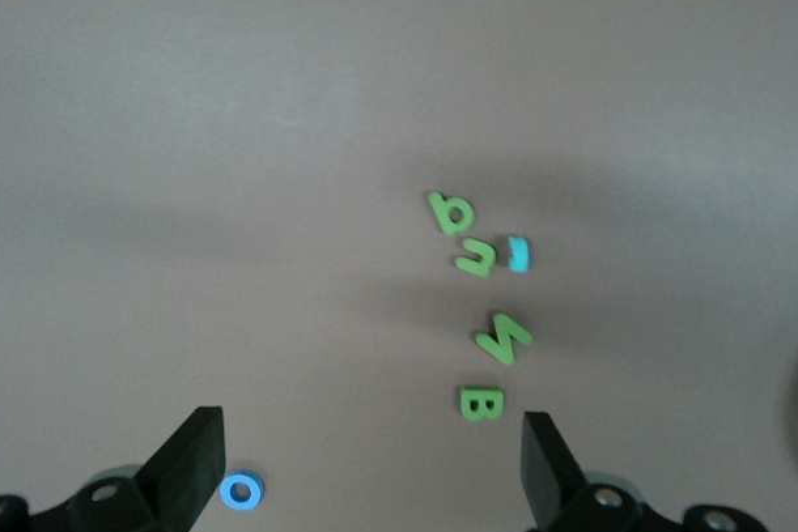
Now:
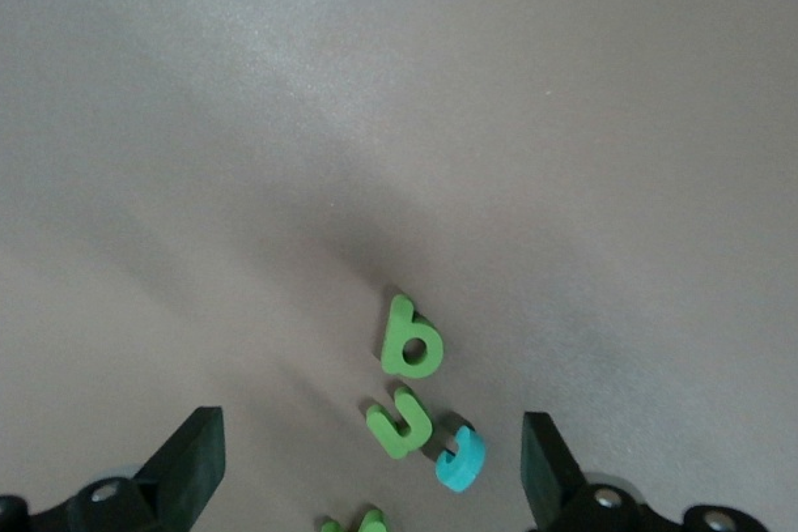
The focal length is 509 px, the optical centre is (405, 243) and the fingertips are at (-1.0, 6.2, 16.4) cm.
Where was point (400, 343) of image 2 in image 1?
[446, 216]
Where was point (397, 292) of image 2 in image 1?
[428, 192]
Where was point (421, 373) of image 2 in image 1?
[467, 223]
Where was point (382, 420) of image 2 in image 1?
[466, 261]
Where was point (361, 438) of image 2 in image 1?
[463, 278]
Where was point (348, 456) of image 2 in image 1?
[463, 292]
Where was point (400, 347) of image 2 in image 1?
[447, 217]
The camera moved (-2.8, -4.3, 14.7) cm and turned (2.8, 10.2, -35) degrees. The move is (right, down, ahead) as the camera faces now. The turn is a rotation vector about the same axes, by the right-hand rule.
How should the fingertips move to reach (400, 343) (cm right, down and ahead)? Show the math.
Same point in image 1: (446, 216)
Lens distortion: small
With the camera's turn undone = (446, 216) rotated by (-2.8, -10.2, 35) degrees = (361, 241)
Disparity in y = 241 - 343 = -102 px
Pixels from centre = 241 - 243 = -2 px
Depth = (focal length * move down - pixels from centre * move ahead) / disparity = (509 * (-4.3) - (-2) * 14.7) / (-102) = (-2188.7 - (-29.4)) / (-102) = -2159.3 / (-102) = 21.2 cm
Right of the camera = (x - centre x) * depth / focal length = (400 - 405) * 21.2 / 509 = -0.2 cm
Down from the camera = (y - centre y) * depth / focal length = (343 - 243) * 21.2 / 509 = 4.2 cm
From the fingertips = (right, down, depth) - fingertips = (-0.2, 4.2, 21.2) - (-1.0, 6.2, 16.4) = (0.8, -2.0, 4.8) cm
Is that point where the fingertips would close? no
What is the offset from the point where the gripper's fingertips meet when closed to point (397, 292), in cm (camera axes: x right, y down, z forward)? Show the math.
Same point in image 1: (428, 192)
Lens distortion: small
With the camera's turn undone = (428, 192) rotated by (-2.8, -10.2, 35) degrees = (360, 211)
Disparity in y = 211 - 292 = -81 px
Pixels from centre = 211 - 243 = -32 px
Depth = (focal length * move down - pixels from centre * move ahead) / disparity = (509 * (-4.3) - (-32) * 14.7) / (-81) = (-2188.7 - (-470.4)) / (-81) = -1718.3 / (-81) = 21.2 cm
Right of the camera = (x - centre x) * depth / focal length = (397 - 405) * 21.2 / 509 = -0.3 cm
Down from the camera = (y - centre y) * depth / focal length = (292 - 243) * 21.2 / 509 = 2.0 cm
From the fingertips = (right, down, depth) - fingertips = (-0.3, 2.0, 21.2) - (-1.0, 6.2, 16.4) = (0.7, -4.2, 4.8) cm
Is that point where the fingertips would close? no
